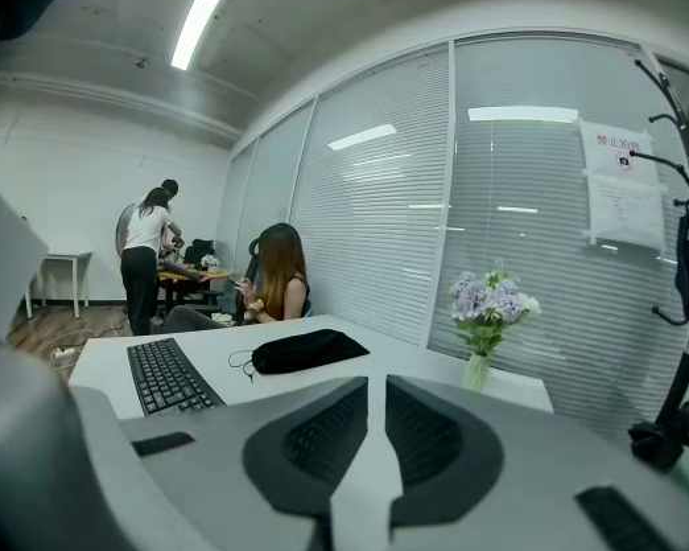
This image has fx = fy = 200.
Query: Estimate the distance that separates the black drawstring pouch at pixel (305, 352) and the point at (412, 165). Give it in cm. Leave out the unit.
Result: 84.8
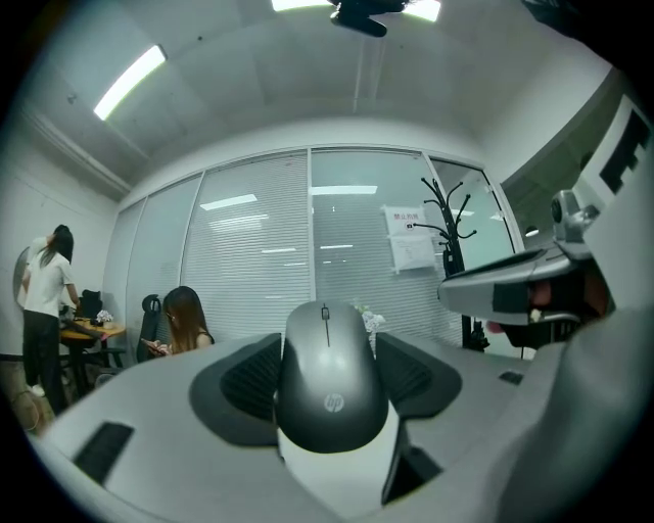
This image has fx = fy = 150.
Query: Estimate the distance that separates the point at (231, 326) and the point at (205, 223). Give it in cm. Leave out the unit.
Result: 83.4
